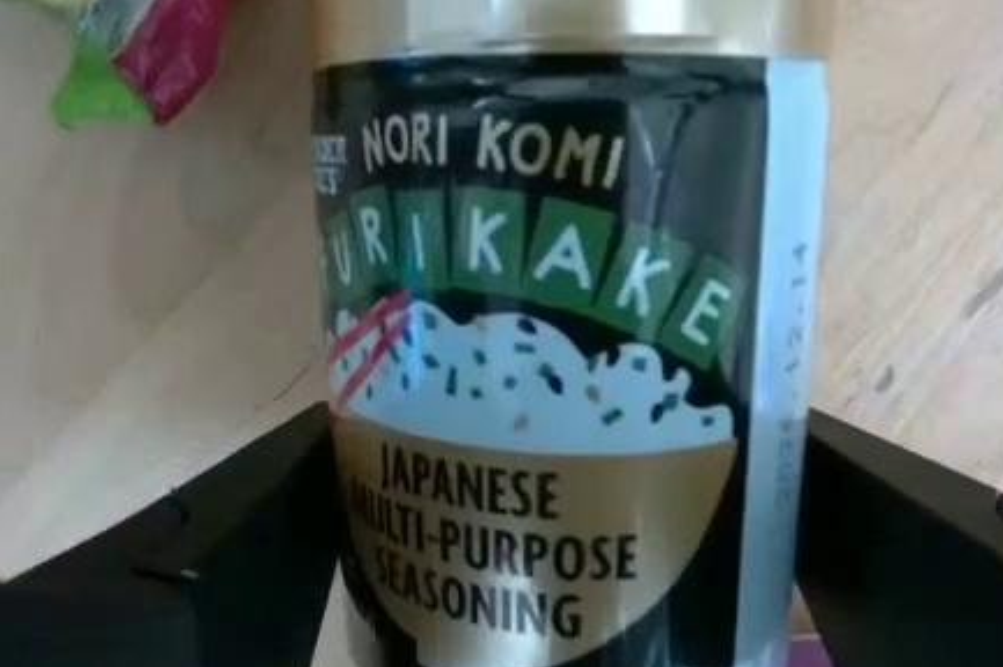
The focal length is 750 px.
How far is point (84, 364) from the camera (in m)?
0.113
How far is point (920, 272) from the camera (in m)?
0.138
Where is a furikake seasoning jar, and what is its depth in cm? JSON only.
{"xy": [552, 323], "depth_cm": 6.7}
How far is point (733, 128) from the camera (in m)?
0.065
